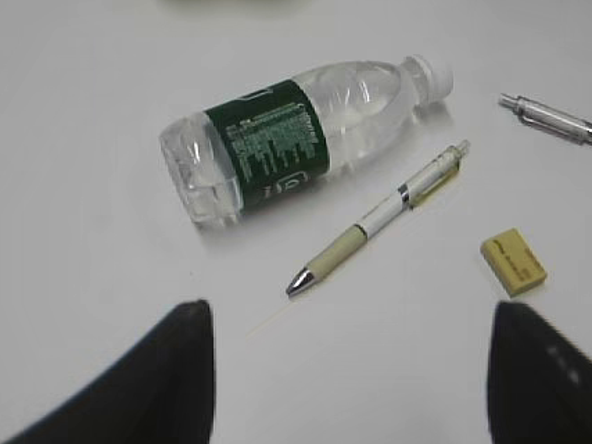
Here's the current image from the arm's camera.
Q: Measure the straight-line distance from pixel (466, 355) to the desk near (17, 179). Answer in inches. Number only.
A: 10.9
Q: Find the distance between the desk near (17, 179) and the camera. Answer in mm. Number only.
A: 417
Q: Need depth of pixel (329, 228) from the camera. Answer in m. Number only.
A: 0.394
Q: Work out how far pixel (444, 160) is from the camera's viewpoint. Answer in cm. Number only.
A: 40.8
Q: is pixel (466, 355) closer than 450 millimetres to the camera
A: yes
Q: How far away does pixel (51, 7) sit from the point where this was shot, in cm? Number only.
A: 49.3
